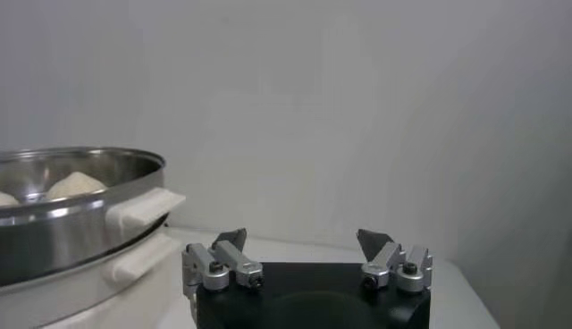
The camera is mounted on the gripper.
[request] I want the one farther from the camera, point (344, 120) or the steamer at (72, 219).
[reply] Point (344, 120) is further.
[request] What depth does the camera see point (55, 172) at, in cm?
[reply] Around 48.0 centimetres.
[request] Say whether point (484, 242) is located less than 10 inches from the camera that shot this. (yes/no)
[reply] no
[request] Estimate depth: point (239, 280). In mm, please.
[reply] It's 123 millimetres away.
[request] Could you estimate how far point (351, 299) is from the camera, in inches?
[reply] I'd say 4.5 inches.
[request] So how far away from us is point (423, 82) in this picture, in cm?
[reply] Its depth is about 53.8 centimetres.
